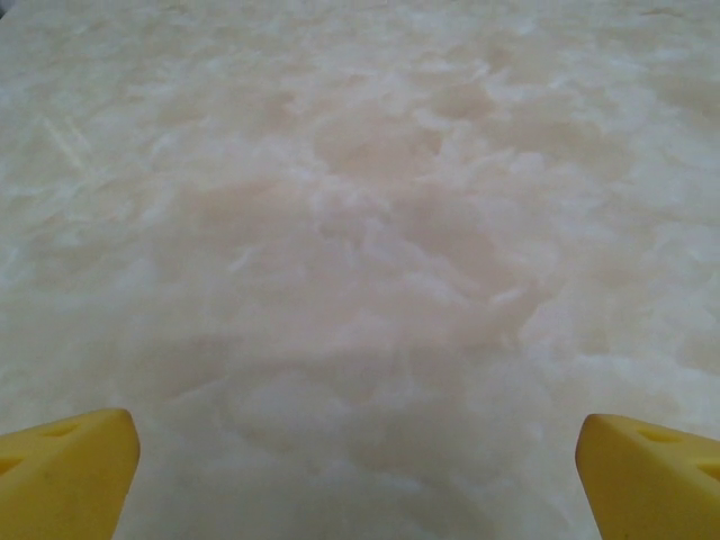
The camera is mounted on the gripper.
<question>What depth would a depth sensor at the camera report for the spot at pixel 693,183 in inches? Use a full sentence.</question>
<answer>From the lens, the spot at pixel 693,183 is about 8.5 in away.</answer>
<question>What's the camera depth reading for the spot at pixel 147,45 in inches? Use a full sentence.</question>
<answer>Along the camera's viewing axis, the spot at pixel 147,45 is 12.8 in out.</answer>
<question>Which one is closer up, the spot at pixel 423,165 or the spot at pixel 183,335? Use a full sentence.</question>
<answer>In the depth comparison of the spot at pixel 423,165 and the spot at pixel 183,335, the closer one is the spot at pixel 183,335.</answer>
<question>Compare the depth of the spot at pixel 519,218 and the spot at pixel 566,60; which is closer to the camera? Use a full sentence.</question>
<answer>Out of the spot at pixel 519,218 and the spot at pixel 566,60, closest to the camera is the spot at pixel 519,218.</answer>
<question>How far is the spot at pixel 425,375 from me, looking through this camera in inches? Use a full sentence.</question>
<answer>The distance from the camera to the spot at pixel 425,375 is 6.6 in.</answer>
